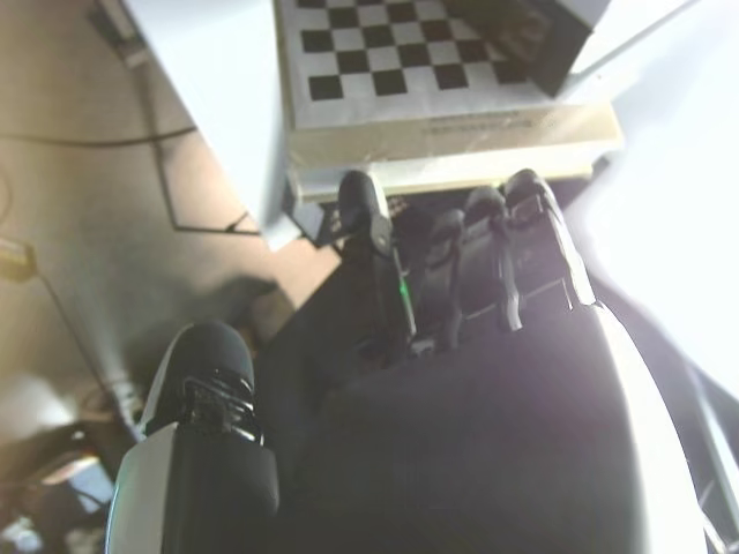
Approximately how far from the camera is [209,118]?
0.360 metres

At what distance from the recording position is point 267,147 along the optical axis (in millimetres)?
433

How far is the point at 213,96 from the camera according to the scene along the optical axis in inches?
13.48

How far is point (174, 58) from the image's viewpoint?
29.8 centimetres

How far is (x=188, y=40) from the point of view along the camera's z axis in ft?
0.963

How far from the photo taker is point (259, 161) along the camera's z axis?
0.445 meters
